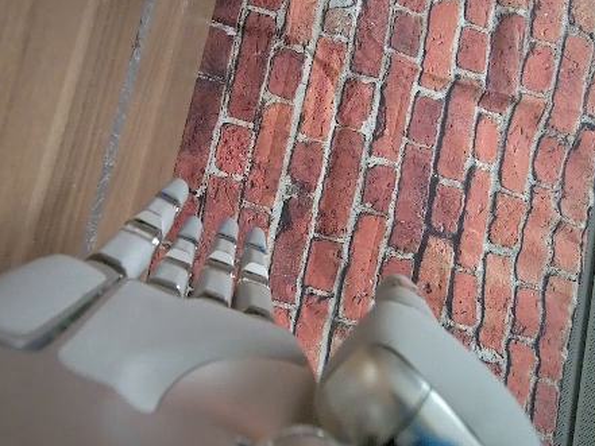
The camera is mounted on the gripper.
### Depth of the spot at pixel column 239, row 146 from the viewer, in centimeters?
53.2 cm.

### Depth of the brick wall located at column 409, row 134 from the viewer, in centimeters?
60.6 cm.

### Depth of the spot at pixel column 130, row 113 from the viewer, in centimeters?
25.9 cm.

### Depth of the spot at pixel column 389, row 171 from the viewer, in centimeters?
59.3 cm.

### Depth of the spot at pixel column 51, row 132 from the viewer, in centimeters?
15.5 cm.

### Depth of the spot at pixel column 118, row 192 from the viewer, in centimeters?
26.8 cm.

